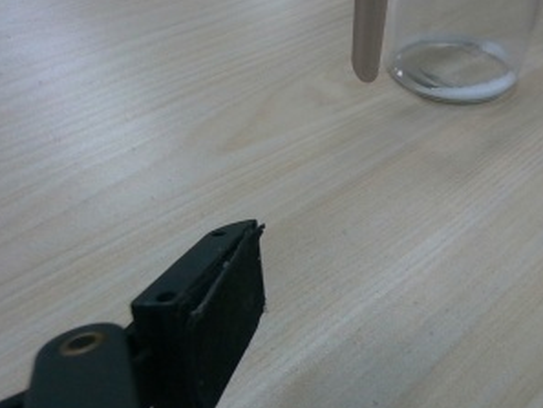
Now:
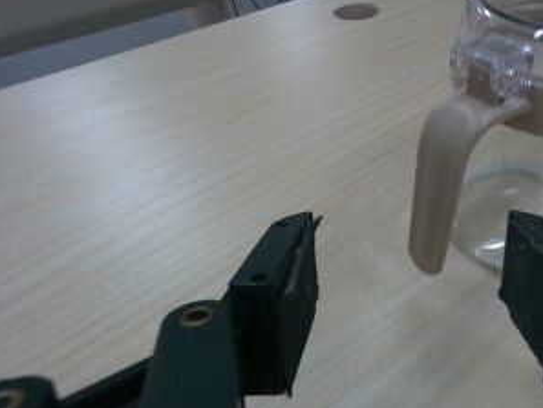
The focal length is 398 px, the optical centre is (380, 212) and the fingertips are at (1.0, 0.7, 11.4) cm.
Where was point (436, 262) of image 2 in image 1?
[372, 67]
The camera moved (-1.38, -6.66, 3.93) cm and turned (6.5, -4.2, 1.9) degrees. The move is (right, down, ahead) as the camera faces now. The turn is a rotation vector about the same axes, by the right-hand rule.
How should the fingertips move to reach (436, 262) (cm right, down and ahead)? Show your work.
Match in image 1: (372, 67)
Lens distortion: small
With the camera's turn undone = (372, 67) rotated by (-6.5, 4.2, -1.9) degrees = (397, 116)
Parallax in y = 116 - 262 = -146 px
Pixels from centre = 116 - 212 = -96 px
Depth = (focal length · move down - pixels from centre · move ahead) / parallax = (398 · (-6.66) - (-96) · 3.93) / (-146) = (-2650.68 - (-377.28)) / (-146) = -2273.4 / (-146) = 15.6 cm
Right of the camera = (x - centre x) · depth / focal length = (436 - 380) · 15.6 / 398 = 2.2 cm
Down from the camera = (y - centre y) · depth / focal length = (262 - 212) · 15.6 / 398 = 2.0 cm
Offset = (right, down, depth) - fingertips = (2.2, 2.0, 15.6) - (1.0, 0.7, 11.4) = (1.2, 1.3, 4.2) cm
Is that point where the fingertips would close? no
